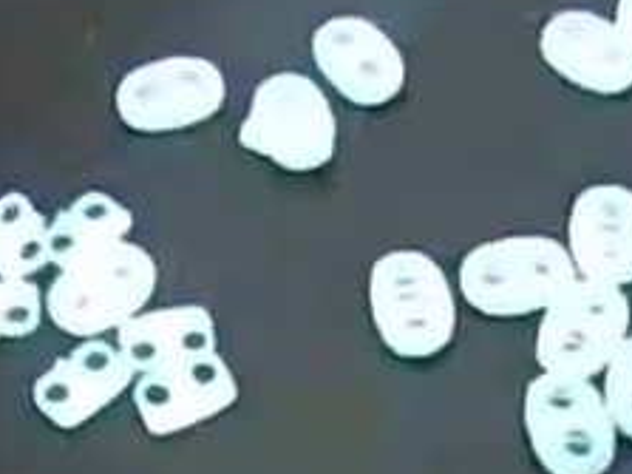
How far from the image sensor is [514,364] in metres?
0.363

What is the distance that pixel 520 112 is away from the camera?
15.71 inches

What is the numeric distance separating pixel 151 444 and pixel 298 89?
0.288 feet

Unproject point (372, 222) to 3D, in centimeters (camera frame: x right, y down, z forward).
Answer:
(1.2, -0.3, 38.2)

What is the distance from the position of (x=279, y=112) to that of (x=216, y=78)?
16 millimetres

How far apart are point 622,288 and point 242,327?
0.076m

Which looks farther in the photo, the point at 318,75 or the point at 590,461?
the point at 318,75

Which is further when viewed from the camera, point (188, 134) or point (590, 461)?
point (188, 134)

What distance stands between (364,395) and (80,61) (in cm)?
9.9

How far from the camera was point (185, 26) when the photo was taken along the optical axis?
0.408 meters

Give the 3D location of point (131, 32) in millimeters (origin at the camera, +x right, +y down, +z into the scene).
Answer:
(-40, -44, 406)

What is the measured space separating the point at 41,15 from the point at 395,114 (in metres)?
0.080

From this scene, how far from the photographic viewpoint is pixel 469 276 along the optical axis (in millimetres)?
373

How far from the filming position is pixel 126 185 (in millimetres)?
387

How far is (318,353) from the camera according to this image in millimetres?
366

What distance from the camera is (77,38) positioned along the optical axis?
15.89 inches

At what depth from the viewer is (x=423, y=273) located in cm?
37.2

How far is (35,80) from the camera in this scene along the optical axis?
398mm

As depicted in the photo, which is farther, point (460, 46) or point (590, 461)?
point (460, 46)

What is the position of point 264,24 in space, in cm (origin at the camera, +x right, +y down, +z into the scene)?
(-1.1, -4.6, 40.9)

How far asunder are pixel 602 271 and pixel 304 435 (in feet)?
0.226
